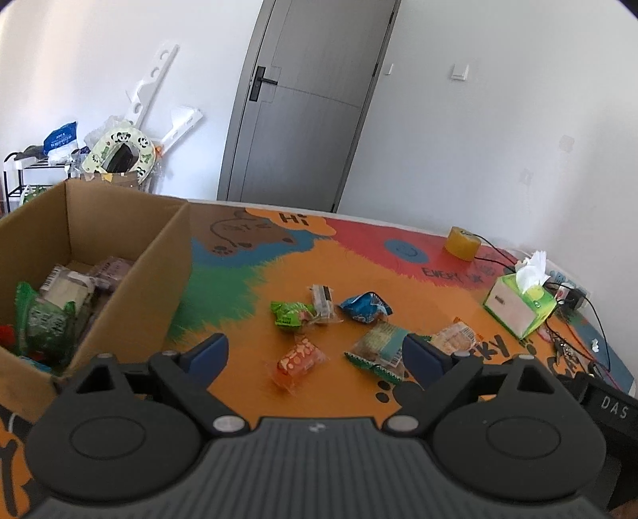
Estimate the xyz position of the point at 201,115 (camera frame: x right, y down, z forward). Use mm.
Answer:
(-673, -887, 1496)

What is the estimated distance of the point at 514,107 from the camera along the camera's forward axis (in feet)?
2.653

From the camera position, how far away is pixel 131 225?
250 millimetres

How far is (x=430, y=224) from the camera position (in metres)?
1.289

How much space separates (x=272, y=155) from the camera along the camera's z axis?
1.886m

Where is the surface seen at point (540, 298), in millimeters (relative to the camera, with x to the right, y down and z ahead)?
(369, 54, 383)

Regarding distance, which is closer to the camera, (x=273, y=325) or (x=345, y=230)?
(x=273, y=325)

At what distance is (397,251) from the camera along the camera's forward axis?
0.552 metres

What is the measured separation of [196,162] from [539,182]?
1851 mm

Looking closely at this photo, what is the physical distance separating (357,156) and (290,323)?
1923 millimetres

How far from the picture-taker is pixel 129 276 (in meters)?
0.146

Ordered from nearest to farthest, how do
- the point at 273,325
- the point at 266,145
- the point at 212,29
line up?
1. the point at 273,325
2. the point at 212,29
3. the point at 266,145

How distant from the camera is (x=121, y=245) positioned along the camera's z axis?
258 millimetres

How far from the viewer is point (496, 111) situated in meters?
0.896

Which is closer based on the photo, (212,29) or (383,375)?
(383,375)

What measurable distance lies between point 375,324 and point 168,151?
1.818 m

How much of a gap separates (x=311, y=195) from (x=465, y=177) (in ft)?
4.112

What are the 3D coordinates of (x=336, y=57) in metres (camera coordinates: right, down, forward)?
(0.134, -1.373, 1.603)

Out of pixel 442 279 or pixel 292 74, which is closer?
pixel 442 279

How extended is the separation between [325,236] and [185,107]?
1.560 m

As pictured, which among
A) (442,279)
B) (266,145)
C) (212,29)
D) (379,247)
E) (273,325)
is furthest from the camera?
(266,145)

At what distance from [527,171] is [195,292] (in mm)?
1060

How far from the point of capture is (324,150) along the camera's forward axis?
6.468 ft
